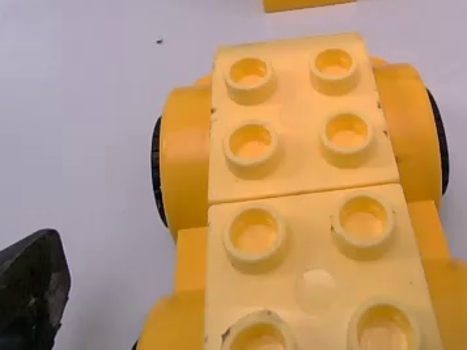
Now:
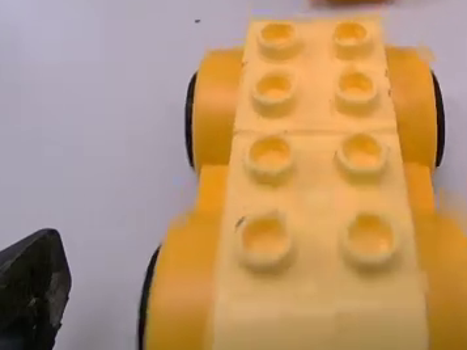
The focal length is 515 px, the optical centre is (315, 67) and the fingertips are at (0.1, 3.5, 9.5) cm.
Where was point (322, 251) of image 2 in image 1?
out of view
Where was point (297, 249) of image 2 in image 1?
out of view
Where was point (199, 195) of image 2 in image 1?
[177, 272]
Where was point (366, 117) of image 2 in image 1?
[363, 167]
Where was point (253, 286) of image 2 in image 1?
out of view
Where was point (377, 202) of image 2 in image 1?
[388, 283]
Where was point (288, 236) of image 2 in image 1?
[286, 346]
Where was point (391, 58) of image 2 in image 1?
[380, 81]
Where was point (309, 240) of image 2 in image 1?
[312, 346]
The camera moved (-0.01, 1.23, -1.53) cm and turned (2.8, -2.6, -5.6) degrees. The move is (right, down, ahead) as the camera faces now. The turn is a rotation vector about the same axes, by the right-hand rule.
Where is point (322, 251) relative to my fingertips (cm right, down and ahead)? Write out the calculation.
Match in image 1: out of view, so can't triangulate
Estimated depth ≈ 8.0 cm
Right of the camera = (x - centre x) × depth / focal length = (322 - 315) × 8.0 / 515 = 0.1 cm
Down from the camera = (y - centre y) × depth / focal length = (251 - 67) × 8.0 / 515 = 2.9 cm
From the fingertips = (right, down, depth) - fingertips = (0.1, 2.9, 8.0) - (0.1, 3.5, 9.5) = (0.0, -0.6, -1.5) cm
Would closing now pinch that exact spot? maybe
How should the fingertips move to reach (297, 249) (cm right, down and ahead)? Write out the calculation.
Match in image 1: out of view, so can't triangulate
Estimated depth ≈ 8.0 cm
Right of the camera = (x - centre x) × depth / focal length = (297 - 315) × 8.0 / 515 = -0.3 cm
Down from the camera = (y - centre y) × depth / focal length = (249 - 67) × 8.0 / 515 = 2.8 cm
From the fingertips = (right, down, depth) - fingertips = (-0.3, 2.8, 8.0) - (0.1, 3.5, 9.5) = (-0.4, -0.7, -1.5) cm
Would closing now pinch that exact spot? maybe
